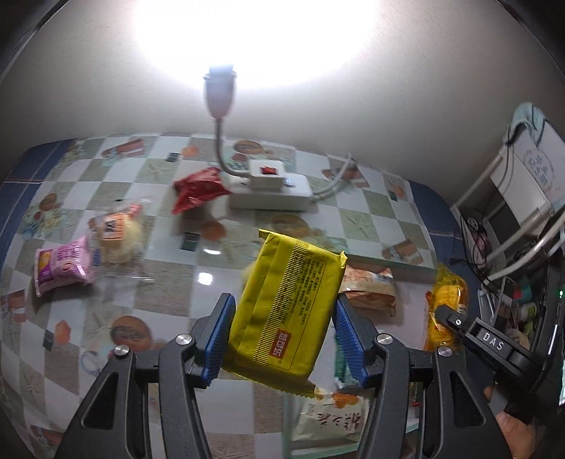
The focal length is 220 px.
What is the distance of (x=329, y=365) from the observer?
20.9 centimetres

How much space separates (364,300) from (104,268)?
29.3 cm

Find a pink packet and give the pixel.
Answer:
[62, 270]

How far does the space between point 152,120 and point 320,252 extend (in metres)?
0.420

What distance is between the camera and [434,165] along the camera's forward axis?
1.433 feet

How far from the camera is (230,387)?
0.176 m

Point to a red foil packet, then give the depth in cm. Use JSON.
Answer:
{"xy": [196, 189], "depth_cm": 23.9}

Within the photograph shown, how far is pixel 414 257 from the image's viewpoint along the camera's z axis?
1.089 ft

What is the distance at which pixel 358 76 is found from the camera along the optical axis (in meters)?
0.283

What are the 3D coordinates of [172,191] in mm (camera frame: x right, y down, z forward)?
(-158, -75, 282)

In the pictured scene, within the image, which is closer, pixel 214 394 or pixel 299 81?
pixel 214 394

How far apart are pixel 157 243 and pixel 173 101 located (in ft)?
0.898

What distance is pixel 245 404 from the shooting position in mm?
169

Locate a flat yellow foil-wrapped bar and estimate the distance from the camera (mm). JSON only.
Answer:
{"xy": [288, 307], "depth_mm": 109}

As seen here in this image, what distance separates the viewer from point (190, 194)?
237 millimetres

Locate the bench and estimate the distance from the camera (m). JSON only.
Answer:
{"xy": [170, 297], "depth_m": 0.208}

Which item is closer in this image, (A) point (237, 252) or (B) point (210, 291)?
(B) point (210, 291)

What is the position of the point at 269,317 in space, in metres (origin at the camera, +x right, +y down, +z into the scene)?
(-0.006, 0.038, 0.107)

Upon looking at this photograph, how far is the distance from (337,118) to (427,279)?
0.336 metres

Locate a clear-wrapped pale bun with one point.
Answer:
(118, 237)

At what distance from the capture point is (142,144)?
0.316 meters

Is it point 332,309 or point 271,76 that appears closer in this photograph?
point 332,309
